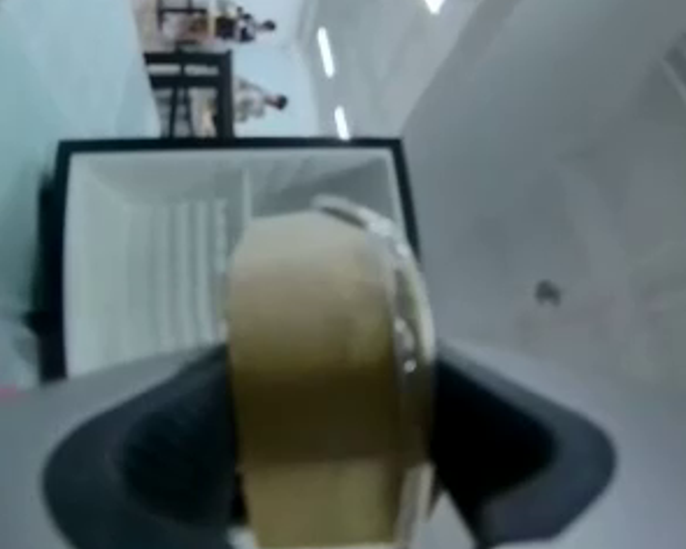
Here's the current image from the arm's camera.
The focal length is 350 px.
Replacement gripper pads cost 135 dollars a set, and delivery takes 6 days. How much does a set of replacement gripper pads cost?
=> 135 dollars
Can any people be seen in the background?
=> Yes, there are people in the background.
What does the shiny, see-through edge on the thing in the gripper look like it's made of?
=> It looks like clear plastic.
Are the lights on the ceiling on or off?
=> They are on.
Of point 417,119 and point 280,150, which is a longer way from the camera?
=> Point 417,119
